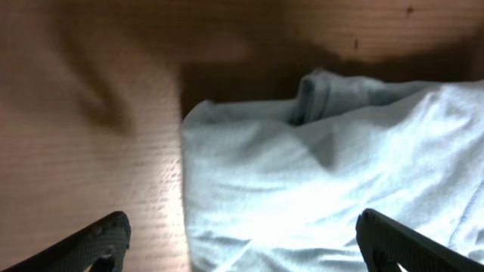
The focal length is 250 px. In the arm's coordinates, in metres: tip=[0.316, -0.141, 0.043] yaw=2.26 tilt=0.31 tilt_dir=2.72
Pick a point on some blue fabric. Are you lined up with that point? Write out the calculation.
Blue fabric: pixel (367, 144)
Going straight down, the gripper lands at: (221, 175)
Error right in the picture ≈ 0.080 m
Error up in the picture ≈ 0.016 m
Picture right, in the arm's axes = (cos(yaw), sin(yaw)) = (cos(2.26), sin(2.26)) = (-0.636, 0.772)
Picture up, in the arm's axes = (-sin(yaw), cos(yaw)) = (-0.772, -0.636)
Move = error right × picture right + error up × picture up = 0.080 × (-0.636, 0.772) + 0.016 × (-0.772, -0.636) = (-0.063, 0.052) m
New position = tip + move = (0.316, -0.141) + (-0.063, 0.052) = (0.253, -0.089) m
Length of the move = √((-0.063)² + 0.052²) = 0.082 m
Lined up (within 0.02 m)? 0.082 ≥ 0.02, so no
